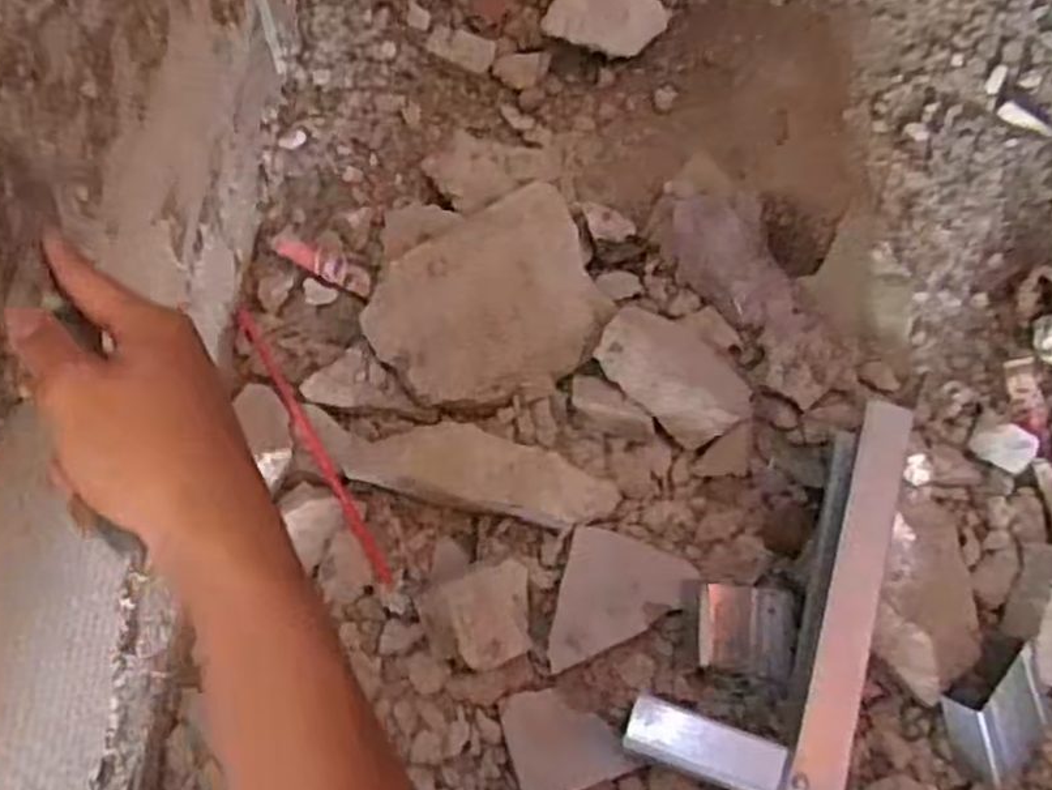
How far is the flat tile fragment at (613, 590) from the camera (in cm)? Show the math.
Edge pixels: (559, 582), (696, 582)
Actual size ≈ 10.6 cm
Size in pixels = 696 − 559 = 137 px
Focal length ≈ 940 px
Depth = focal length × actual size ÷ size in pixels = 940 × 10.6 ÷ 137 = 72.7 cm
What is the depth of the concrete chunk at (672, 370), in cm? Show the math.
Edge pixels: (613, 316), (735, 428)
Actual size ≈ 13.3 cm
Size in pixels = √((735 − 613)² + (428 − 316)²) = 166 px
Depth = focal length × actual size ÷ size in pixels = 940 × 13.3 ÷ 166 = 75.3 cm
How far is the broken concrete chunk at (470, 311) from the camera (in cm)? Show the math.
Edge pixels: (365, 339), (587, 253)
Actual size ≈ 19.6 cm
Size in pixels = √((587 − 365)² + (339 − 253)²) = 238 px
Depth = focal length × actual size ÷ size in pixels = 940 × 19.6 ÷ 238 = 77.4 cm
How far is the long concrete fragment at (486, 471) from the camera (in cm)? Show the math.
Edge pixels: (322, 433), (619, 499)
Actual size ≈ 23.5 cm
Size in pixels = √((619 − 322)² + (499 − 433)²) = 304 px
Depth = focal length × actual size ÷ size in pixels = 940 × 23.5 ÷ 304 = 72.7 cm
